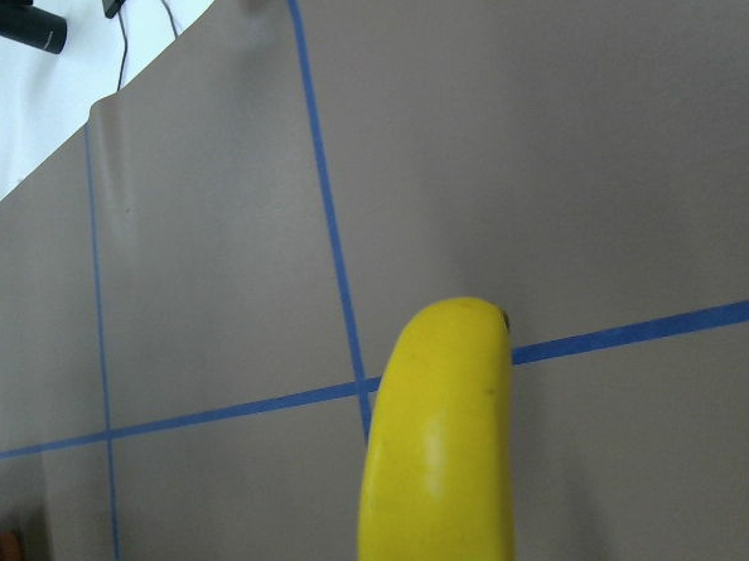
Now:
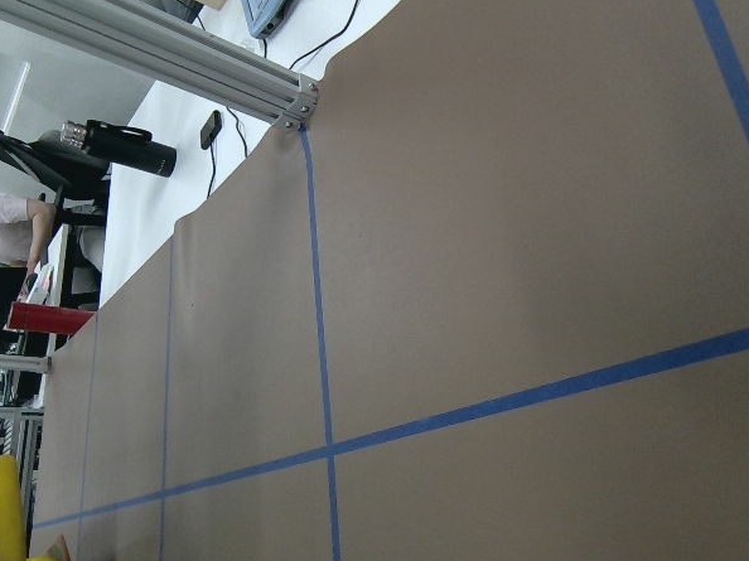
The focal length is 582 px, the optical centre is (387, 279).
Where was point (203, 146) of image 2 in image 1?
[108, 14]
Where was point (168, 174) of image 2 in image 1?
[58, 50]
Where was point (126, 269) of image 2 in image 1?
[9, 170]
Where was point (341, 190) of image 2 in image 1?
[354, 63]
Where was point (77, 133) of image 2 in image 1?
out of view
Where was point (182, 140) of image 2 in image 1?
[74, 6]
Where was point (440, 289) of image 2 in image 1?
[522, 189]
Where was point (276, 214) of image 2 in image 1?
[252, 95]
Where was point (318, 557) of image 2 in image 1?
[349, 507]
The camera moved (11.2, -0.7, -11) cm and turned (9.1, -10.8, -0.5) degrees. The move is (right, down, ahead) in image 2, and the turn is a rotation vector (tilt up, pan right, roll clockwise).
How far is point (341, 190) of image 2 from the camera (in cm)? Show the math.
Match in image 1: (354, 63)
Lens distortion: small
With the camera's turn undone = (354, 63) rotated by (-9.1, 10.8, 0.5) degrees = (465, 162)
Shift in x = 465 − 341 = 124 px
Pixels from centre = 465 − 387 = 78 px
Depth = (focal length × move right − pixels from centre × move ahead) ÷ shift = (582 × 11.2 − 78 × (-11)) ÷ 124 = (6518.4 − (-858)) ÷ 124 = 7376.4 ÷ 124 = 59.5 cm
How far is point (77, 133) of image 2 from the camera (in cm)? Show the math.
Match in image 1: out of view, so can't triangulate
Depth ≈ 122.3 cm
